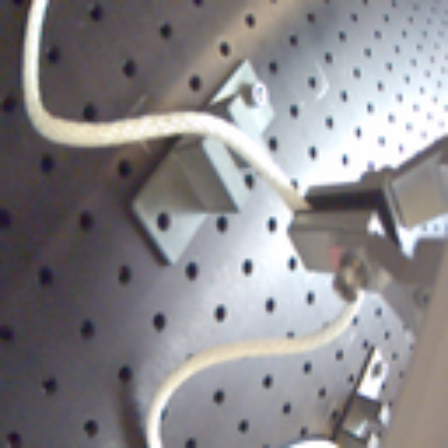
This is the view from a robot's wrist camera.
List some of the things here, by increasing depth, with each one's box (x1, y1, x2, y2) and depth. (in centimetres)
gray metal bracket: [133, 63, 273, 262], 16.2 cm
gray metal bracket: [336, 350, 388, 448], 26.1 cm

